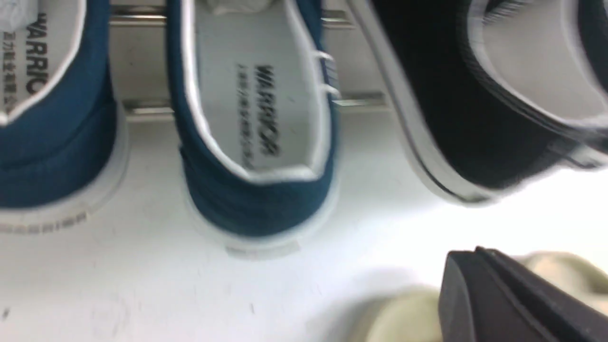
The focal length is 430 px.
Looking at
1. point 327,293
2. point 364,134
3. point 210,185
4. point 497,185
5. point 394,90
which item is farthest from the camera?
point 364,134

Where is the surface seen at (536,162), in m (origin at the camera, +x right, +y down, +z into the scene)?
(0.099, -0.006, 0.186)

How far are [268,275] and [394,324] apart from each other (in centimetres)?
8.1

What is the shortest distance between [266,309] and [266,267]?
0.025 metres

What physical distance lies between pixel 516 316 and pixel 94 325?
22.6 centimetres

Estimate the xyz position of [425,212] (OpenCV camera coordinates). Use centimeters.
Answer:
(8.7, 2.6, 31.3)

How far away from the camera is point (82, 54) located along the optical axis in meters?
0.143

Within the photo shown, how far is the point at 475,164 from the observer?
20.5cm

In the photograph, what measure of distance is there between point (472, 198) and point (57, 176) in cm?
18.8

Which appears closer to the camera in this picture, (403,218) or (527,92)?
(527,92)

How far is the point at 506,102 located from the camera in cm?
18.4

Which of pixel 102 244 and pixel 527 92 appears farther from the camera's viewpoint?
pixel 102 244

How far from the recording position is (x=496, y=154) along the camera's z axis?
0.645ft

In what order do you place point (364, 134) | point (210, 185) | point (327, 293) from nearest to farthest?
point (210, 185) < point (327, 293) < point (364, 134)

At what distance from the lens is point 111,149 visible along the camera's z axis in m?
0.168

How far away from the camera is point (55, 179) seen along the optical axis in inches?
5.78

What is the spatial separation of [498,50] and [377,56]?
0.064 m

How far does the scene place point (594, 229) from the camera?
1.123ft

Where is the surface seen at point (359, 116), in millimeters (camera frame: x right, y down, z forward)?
(41, -46, 329)

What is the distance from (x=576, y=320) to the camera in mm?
82

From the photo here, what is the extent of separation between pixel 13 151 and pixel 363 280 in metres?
0.214

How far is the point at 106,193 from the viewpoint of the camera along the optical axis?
180 millimetres
